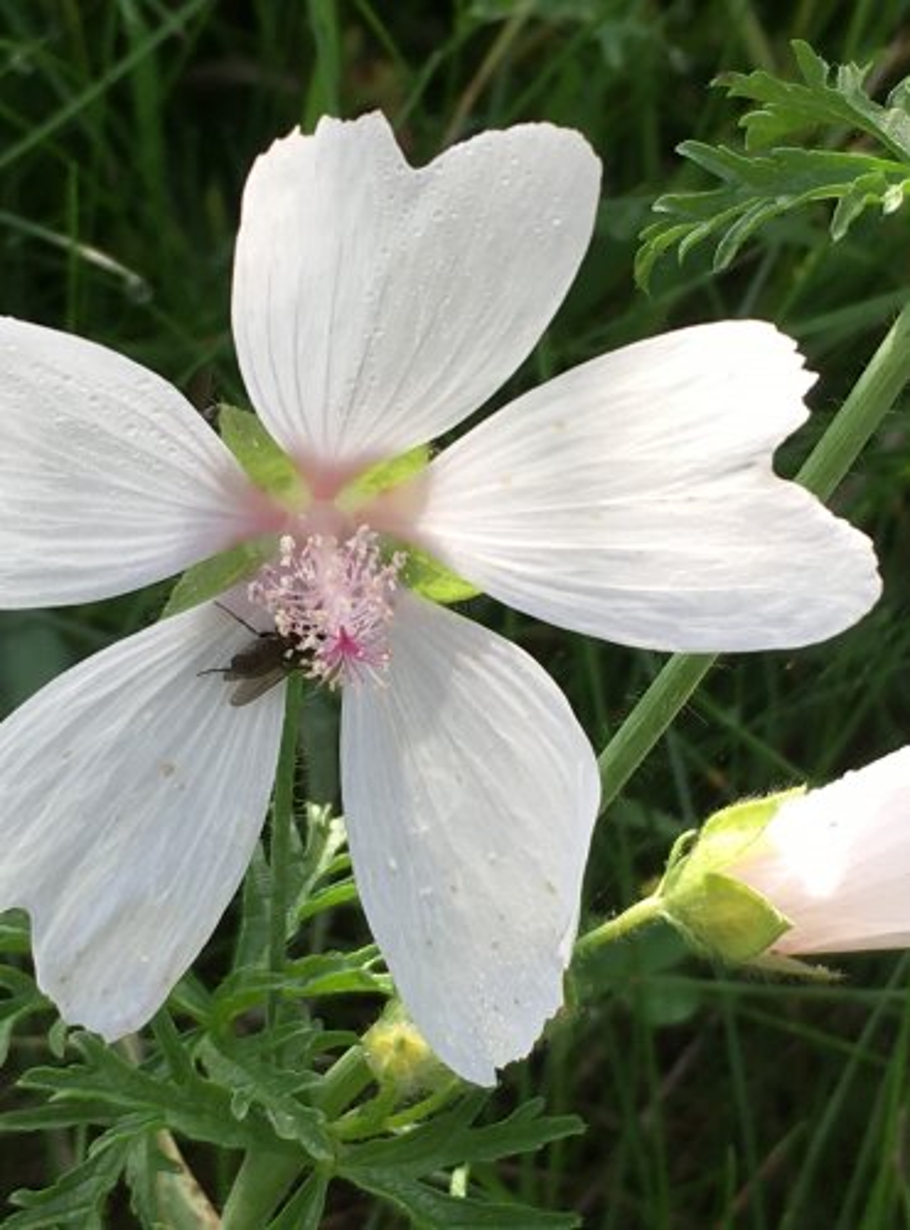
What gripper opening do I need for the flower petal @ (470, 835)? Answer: 0.013 meters
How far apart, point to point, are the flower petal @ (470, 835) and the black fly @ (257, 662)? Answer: 0.015 meters
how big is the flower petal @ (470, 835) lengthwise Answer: 0.026 meters
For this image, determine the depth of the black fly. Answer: 0.196 meters
